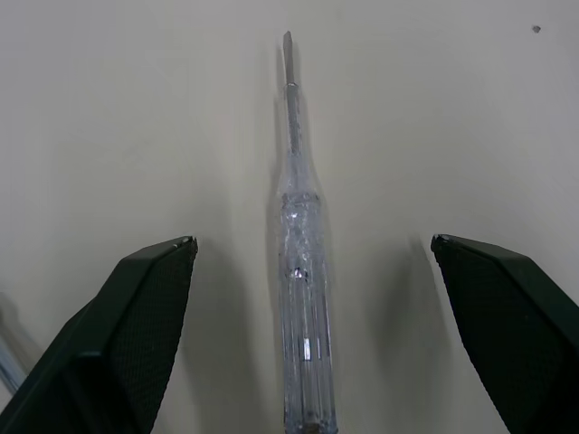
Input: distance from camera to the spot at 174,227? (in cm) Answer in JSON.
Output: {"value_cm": 12.1}
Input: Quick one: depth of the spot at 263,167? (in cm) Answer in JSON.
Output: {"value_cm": 12.6}
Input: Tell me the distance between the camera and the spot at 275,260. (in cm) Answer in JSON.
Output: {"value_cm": 11.6}
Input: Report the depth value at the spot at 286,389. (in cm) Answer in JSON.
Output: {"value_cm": 9.6}
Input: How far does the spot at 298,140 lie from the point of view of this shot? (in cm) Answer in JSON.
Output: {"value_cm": 12.3}
